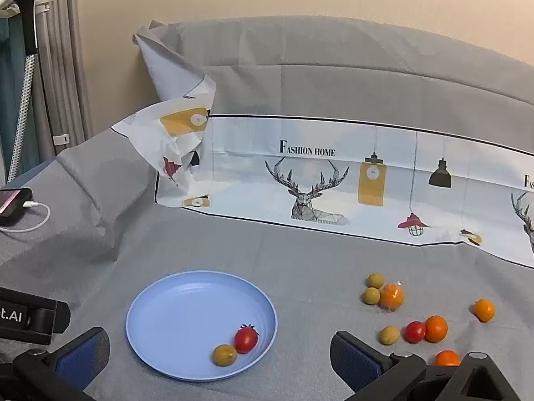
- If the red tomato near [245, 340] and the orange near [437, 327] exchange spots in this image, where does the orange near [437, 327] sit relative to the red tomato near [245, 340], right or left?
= left
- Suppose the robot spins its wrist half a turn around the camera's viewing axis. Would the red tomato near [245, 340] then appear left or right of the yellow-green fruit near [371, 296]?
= right
